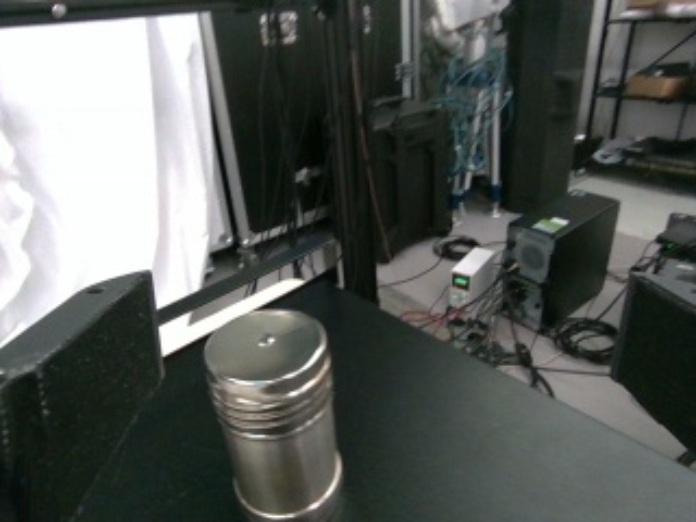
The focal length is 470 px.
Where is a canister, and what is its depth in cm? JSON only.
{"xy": [272, 418], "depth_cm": 14.6}
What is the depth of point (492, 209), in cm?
238.2
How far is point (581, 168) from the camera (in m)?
2.77
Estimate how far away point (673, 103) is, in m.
2.35
